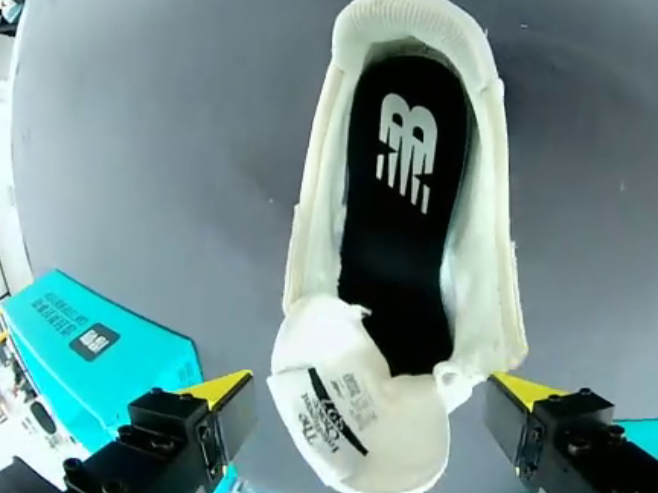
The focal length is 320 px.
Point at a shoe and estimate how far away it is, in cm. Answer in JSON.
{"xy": [433, 277], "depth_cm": 17.3}
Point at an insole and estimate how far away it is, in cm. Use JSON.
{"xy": [410, 110], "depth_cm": 14.5}
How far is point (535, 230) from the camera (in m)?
0.19
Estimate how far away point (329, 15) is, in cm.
16.4
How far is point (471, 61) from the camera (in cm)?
7.8
